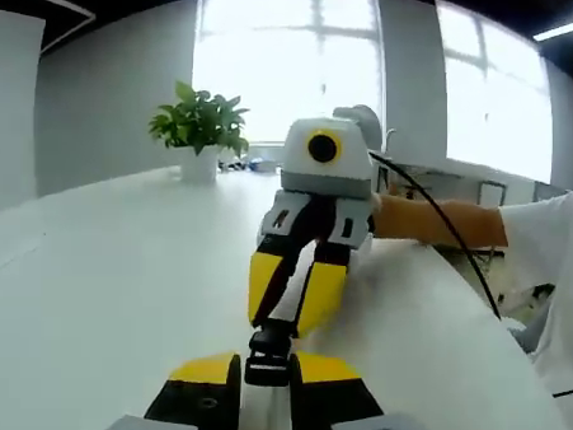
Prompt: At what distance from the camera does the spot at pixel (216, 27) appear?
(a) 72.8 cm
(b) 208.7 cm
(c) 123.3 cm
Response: (b)

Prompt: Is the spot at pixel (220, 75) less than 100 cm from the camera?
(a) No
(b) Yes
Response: (a)

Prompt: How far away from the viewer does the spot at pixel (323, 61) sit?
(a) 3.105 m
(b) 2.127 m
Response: (b)

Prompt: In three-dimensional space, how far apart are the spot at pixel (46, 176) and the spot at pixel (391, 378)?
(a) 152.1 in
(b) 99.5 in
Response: (a)

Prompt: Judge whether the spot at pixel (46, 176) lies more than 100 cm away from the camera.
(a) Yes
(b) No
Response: (a)

